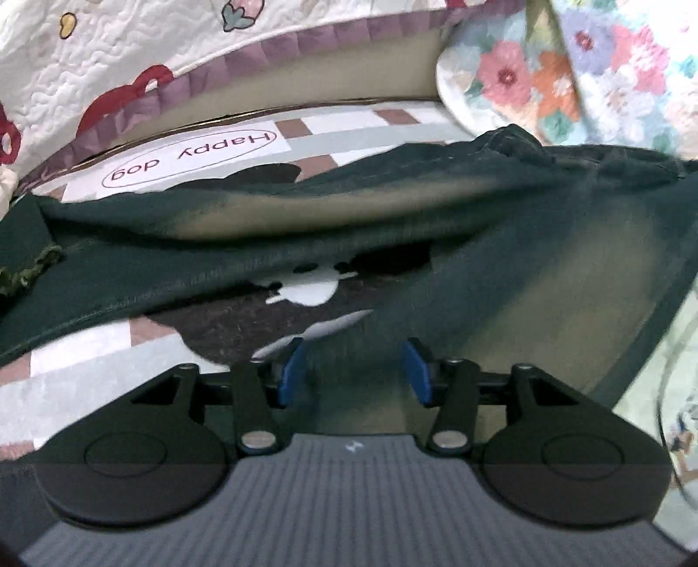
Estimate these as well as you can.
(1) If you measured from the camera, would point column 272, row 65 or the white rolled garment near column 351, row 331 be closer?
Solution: Not in this picture
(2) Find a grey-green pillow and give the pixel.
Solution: Not in frame
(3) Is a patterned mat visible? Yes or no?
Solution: Yes
